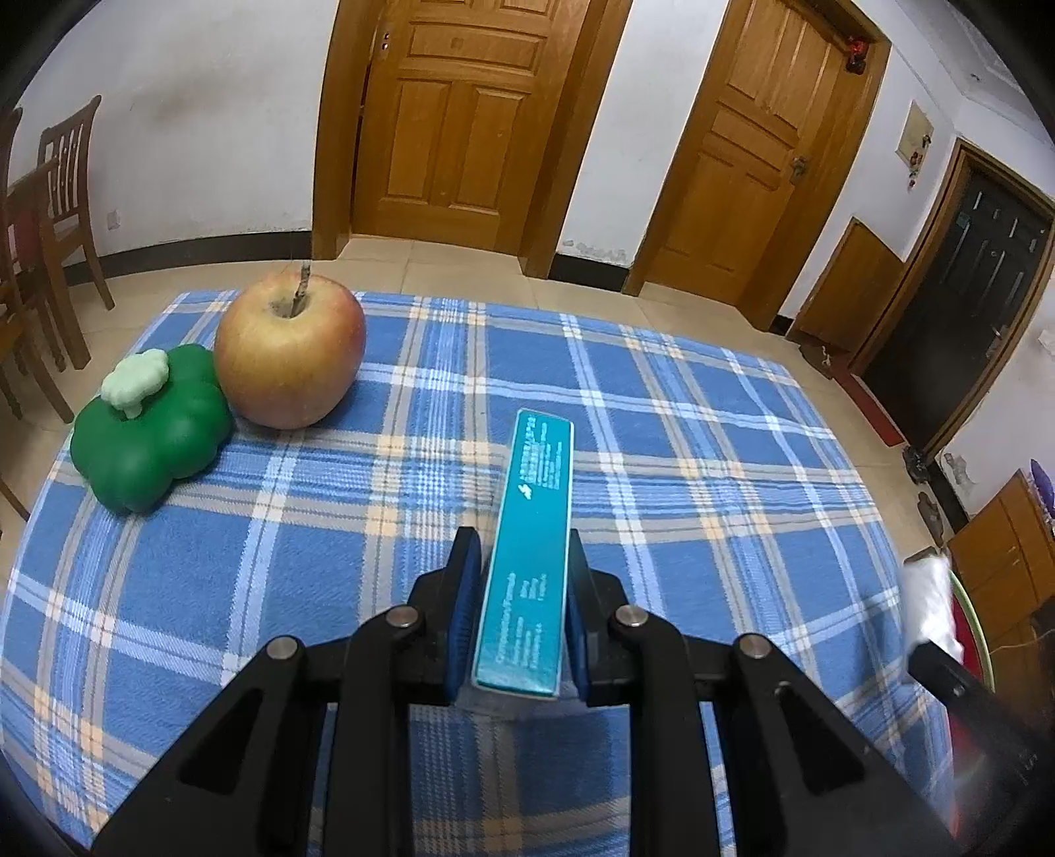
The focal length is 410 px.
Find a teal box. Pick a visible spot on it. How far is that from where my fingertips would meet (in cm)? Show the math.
Where the fingertips would meet: at (522, 541), depth ≈ 13.1 cm
Teal box: at (531, 546), depth ≈ 9.7 cm
Ahead = object depth - fingertip depth = 9.7 - 13.1 = -3.4 cm
Right of the fingertips ≈ 0.2 cm
Down from the fingertips ≈ -0.7 cm
Straight-line distance = √(ahead² + right² + down²) = √((-3.4)² + 0.2² + (-0.7)²) = 3.5 cm
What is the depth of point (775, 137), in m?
1.282
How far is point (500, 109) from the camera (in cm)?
122.9
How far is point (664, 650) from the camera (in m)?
0.065
